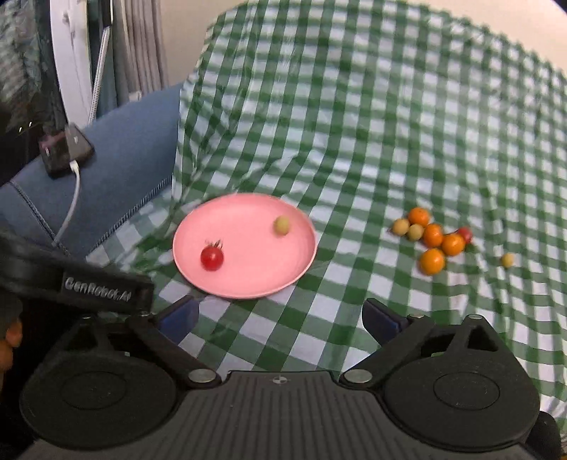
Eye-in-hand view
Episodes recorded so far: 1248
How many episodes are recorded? 1248 episodes have been recorded so far.
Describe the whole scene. A green and white checked cloth covers the surface, with a pink plate holding two small round items on the left and a loose group of orange, red and yellowish-green items on the right. A blue padded piece of furniture is at the left edge. Black gripper parts fill the bottom of the view.
Estimate how far the blue cushion at (117, 170) lies from the pink plate at (248, 283) in the physical scene. Answer in mm. Just the number. 258
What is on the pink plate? A small red item and a small yellow-green item are on the pink plate.
How far does the yellow-green fruit at (282, 225) lie from the point of view of this shot in mm? Just the number. 389
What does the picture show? A black gripper faces a green and white checked cloth with a pink plate and small round fruit-like items on it.
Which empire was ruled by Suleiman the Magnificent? The Ottoman Empire
How much more depth does the surface at (373, 158) have than the red cherry tomato at (212, 257) in mm? Just the number. 210
The pink plate at (248, 283) — depth in mm? Just the number. 332
